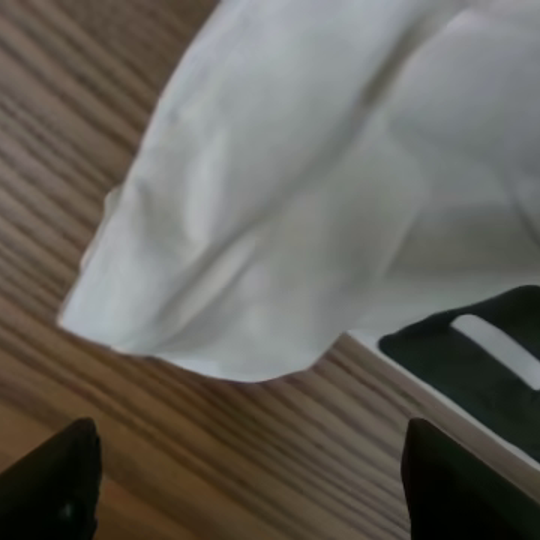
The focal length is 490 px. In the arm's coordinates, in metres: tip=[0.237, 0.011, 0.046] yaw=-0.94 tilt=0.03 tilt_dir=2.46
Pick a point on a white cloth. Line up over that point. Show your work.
White cloth: at (413, 156)
Going straight down, the gripper lands at: (258, 297)
Gap right in the image ≈ 0.038 m
Gap up in the image ≈ 0.044 m
Image right, in the arm's axes = (cos(yaw), sin(yaw)) = (cos(-0.94), sin(-0.94)) = (0.590, -0.808)
Image up, in the arm's axes = (-sin(yaw), cos(yaw)) = (0.808, 0.590)
Move = gap right × image right + gap up × image up = 0.038 × (0.590, -0.808) + 0.044 × (0.808, 0.590) = (0.058, -0.005) m
Goal = tip + move = (0.237, 0.011) + (0.058, -0.005) = (0.295, 0.006) m
Length of the move = √(0.058² + (-0.005)²) = 0.058 m
Already lined up (within 0.02 m)? 0.058 ≥ 0.02, so no
